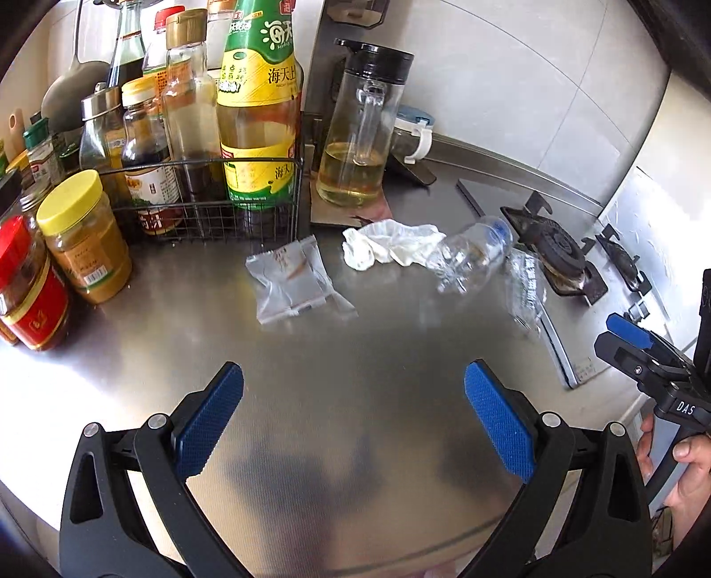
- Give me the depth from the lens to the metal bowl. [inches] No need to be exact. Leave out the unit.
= Not in this picture
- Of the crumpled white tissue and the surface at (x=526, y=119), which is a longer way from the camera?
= surface at (x=526, y=119)
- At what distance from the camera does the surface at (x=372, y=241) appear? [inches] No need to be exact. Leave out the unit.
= 10
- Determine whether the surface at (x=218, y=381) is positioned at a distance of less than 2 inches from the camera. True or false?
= False
